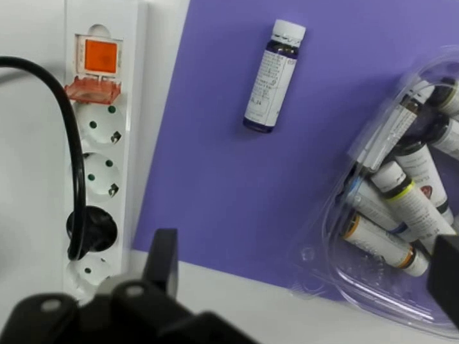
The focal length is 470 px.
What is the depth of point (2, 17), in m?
0.343
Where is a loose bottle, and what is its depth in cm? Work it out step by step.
Position in the image: (273, 80)
Edges: (257, 129), (291, 22)
Span in pixels = √((291 − 257)² + (129 − 22)²) = 112 px
Real span ≈ 7.7 cm
Depth = focal length × real span / span in pixels = 470 × 7.7 / 112 = 32.3 cm
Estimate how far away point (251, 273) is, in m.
0.418
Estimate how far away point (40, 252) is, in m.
0.414
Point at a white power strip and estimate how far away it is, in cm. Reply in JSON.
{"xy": [103, 135], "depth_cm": 34.8}
